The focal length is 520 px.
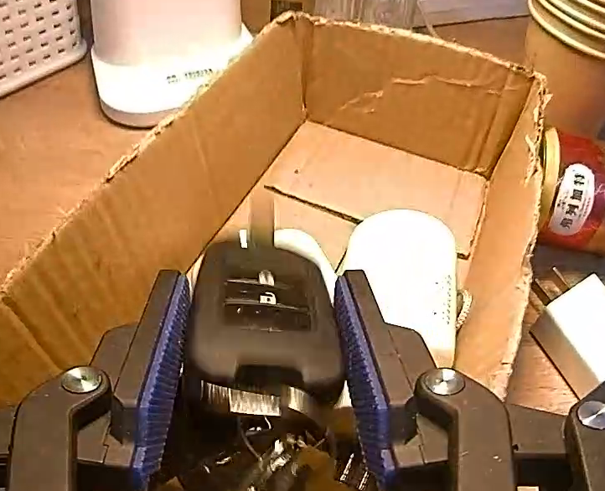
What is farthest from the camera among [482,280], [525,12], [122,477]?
[525,12]

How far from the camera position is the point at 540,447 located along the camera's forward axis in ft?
0.249

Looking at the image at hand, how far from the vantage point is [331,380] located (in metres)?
0.105

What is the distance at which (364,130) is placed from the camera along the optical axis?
0.267 metres

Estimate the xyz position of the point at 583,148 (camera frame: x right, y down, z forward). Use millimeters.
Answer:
(126, -37, 203)

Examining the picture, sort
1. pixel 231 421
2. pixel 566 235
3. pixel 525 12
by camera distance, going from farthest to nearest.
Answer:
pixel 525 12, pixel 566 235, pixel 231 421

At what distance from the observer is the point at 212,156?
204 mm

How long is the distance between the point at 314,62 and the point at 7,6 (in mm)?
180

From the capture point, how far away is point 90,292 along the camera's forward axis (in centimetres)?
16.0

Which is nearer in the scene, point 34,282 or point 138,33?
point 34,282

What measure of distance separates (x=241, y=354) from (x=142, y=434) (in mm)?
32

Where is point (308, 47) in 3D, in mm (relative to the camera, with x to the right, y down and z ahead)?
(4, -97, 242)

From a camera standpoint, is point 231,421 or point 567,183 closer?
point 231,421

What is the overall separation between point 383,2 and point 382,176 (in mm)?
94

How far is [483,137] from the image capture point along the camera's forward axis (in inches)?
9.51

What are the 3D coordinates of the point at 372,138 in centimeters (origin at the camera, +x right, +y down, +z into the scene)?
(3.7, -5.6, 26.9)

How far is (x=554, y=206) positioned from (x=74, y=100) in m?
0.266

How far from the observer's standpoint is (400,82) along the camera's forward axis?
0.239 meters

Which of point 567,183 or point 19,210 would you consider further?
point 19,210

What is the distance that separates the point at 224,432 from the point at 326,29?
19.4 cm

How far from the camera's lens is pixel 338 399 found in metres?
0.109

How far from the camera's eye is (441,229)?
0.183 meters

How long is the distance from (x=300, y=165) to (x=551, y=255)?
135 millimetres
